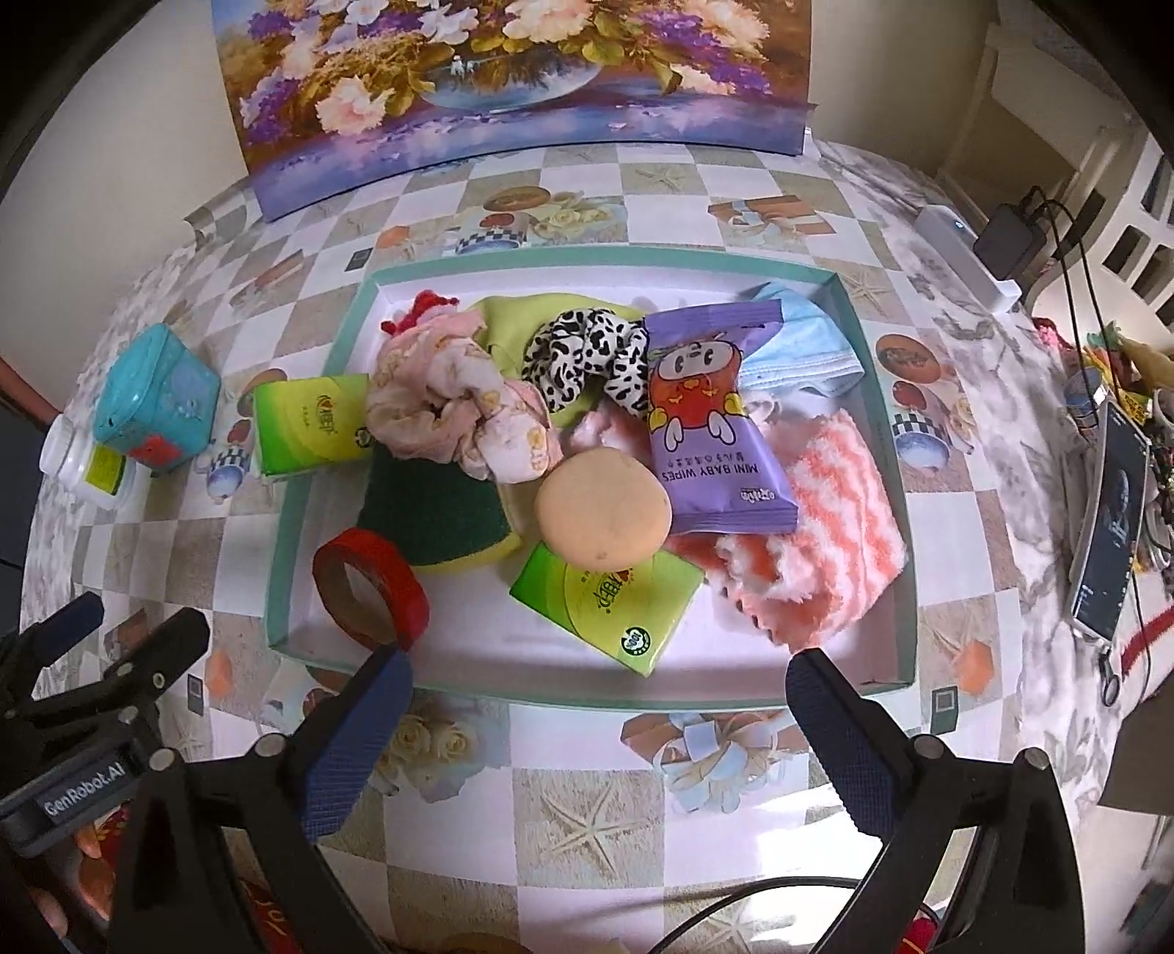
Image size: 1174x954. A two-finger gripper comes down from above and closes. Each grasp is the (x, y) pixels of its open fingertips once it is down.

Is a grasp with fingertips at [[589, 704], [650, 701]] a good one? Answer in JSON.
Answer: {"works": false, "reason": "too_narrow"}

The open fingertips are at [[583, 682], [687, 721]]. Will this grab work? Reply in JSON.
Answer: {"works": false, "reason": "finger_hits_object"}

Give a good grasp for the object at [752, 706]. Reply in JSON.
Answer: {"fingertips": [[619, 732], [621, 673]]}

